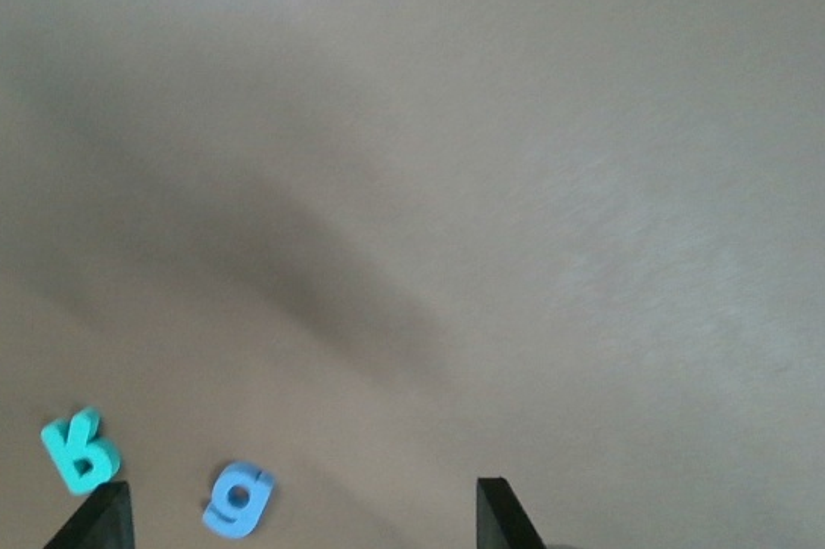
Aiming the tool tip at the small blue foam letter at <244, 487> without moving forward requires 32 mm left and 45 mm down.
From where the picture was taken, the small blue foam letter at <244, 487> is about 257 mm away.
